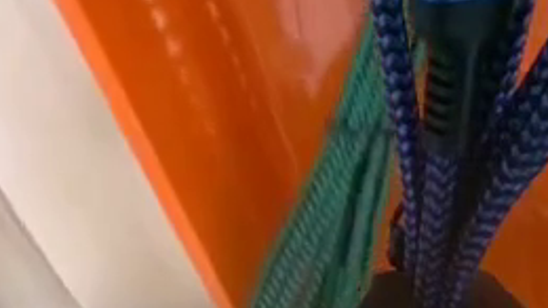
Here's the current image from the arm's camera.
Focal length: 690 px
Q1. Pick the nearer of the point at 125,216 and the orange bin at 140,55. Format: JSON
A1. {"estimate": "orange bin at 140,55"}

Q2. Pick the nearer of the point at 477,34 and the point at 359,20. Format: JSON
A2. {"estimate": "point at 477,34"}

Q3. Pick the nearer of the point at 201,287 and the point at 228,138. Format: JSON
A3. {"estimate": "point at 228,138"}

Q4. At what distance from the camera does the point at 182,22 appear, in meters? Format: JSON
A4. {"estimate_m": 0.173}

Q5. Is the point at 237,58 less than 0.08 m from the camera? Format: JSON
A5. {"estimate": false}

